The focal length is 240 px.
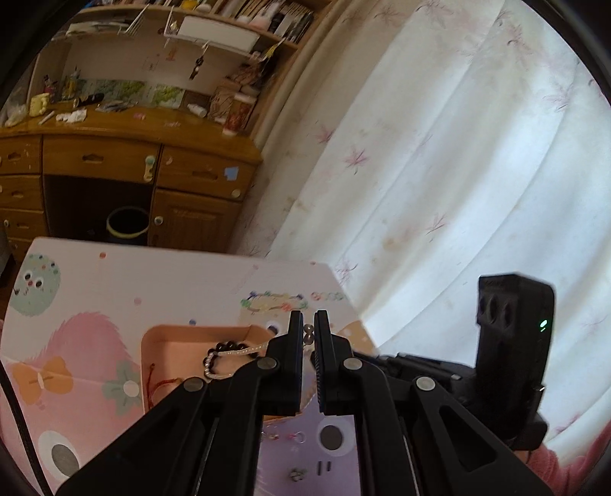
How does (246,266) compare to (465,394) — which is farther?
(246,266)

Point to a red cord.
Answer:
[160,384]

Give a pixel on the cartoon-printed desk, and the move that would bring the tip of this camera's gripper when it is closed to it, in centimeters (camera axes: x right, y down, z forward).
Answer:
(114,274), offset (-29.9, -1.1, 15.0)

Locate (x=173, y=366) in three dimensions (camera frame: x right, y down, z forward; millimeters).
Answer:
(-166, 137, 243)

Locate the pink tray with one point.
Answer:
[160, 343]

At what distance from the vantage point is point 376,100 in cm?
39.2

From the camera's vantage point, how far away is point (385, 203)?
444mm

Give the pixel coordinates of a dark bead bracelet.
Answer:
[229,347]

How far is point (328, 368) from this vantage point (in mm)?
77

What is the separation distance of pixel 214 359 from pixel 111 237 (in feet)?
3.123

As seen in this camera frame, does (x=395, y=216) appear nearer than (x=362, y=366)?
No

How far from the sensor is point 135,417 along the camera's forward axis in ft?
0.553

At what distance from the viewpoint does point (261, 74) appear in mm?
836

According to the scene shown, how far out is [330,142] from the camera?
18.21 inches

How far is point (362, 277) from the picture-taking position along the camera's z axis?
49.0cm

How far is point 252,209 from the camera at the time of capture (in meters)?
0.806

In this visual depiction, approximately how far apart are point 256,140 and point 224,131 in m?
0.140

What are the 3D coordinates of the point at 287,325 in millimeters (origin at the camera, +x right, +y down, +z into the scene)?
(-28, 114, 390)

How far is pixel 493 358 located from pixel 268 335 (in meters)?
0.265

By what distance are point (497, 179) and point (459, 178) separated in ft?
0.229

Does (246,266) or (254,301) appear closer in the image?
(254,301)
